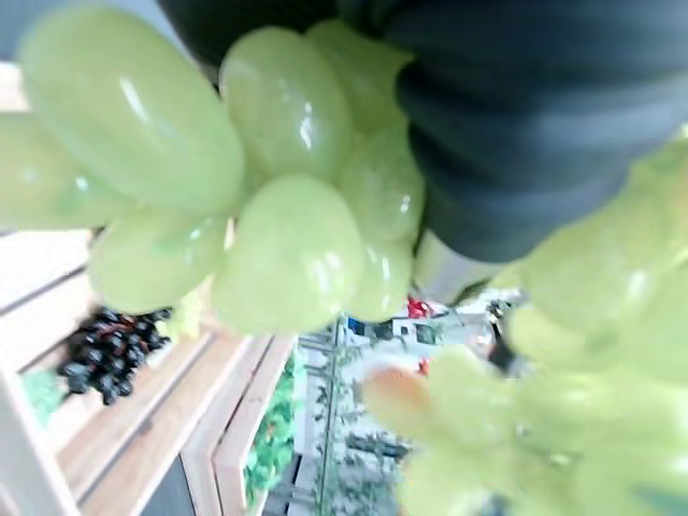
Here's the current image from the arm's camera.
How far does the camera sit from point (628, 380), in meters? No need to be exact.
About 0.09 m from the camera.
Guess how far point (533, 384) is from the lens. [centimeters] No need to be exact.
Roughly 10 cm from the viewpoint.
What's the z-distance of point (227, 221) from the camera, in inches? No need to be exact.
3 in, roughly.
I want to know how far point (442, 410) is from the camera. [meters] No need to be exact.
I'd estimate 0.10 m.
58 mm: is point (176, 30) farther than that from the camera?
Yes
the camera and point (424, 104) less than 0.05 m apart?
No
